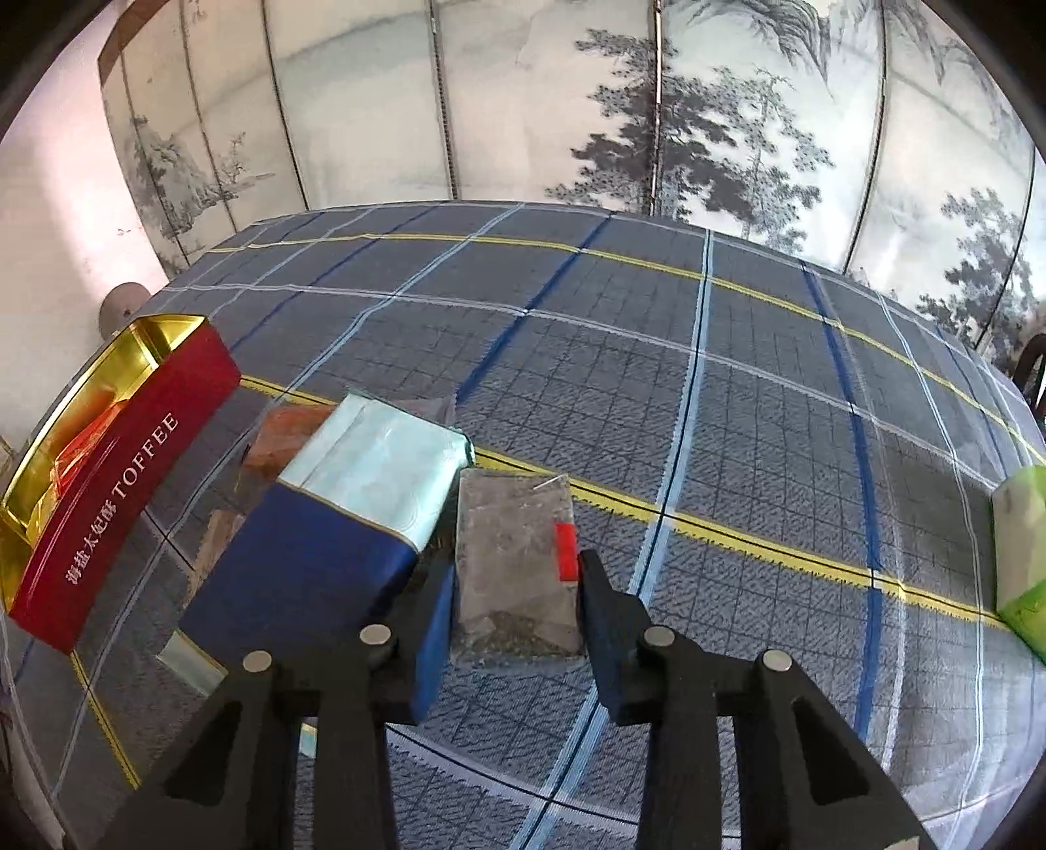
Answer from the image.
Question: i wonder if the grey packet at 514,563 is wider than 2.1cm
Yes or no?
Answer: yes

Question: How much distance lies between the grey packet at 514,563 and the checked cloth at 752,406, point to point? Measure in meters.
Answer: 0.147m

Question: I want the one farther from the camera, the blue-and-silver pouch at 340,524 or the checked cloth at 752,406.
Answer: The checked cloth is further.

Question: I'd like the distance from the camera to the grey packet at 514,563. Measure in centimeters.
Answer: Close to 10.6cm.

